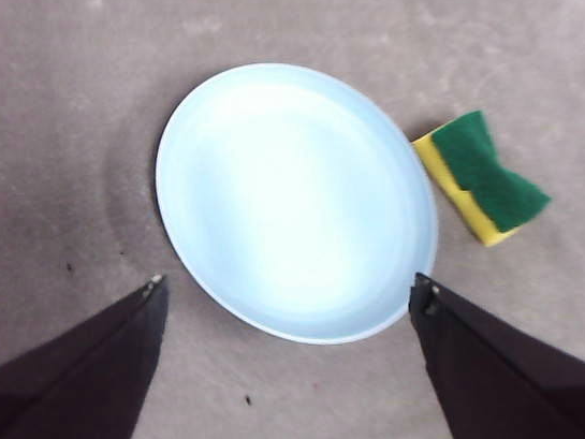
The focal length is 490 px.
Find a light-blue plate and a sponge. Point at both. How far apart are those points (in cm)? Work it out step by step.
Light-blue plate: at (297, 205), depth ≈ 34.5 cm
Sponge: at (495, 200), depth ≈ 39.9 cm
Gap in the image plane ≈ 16.2 cm
Depth gap = 39.9 − 34.5 = 5.4 cm
Straight-line distance = √(gap in the image plane² + depth gap²) = √(16.2² + 5.4²) = 17.1 cm
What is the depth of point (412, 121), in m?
0.434
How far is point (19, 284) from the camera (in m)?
0.262
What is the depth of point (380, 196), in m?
0.374
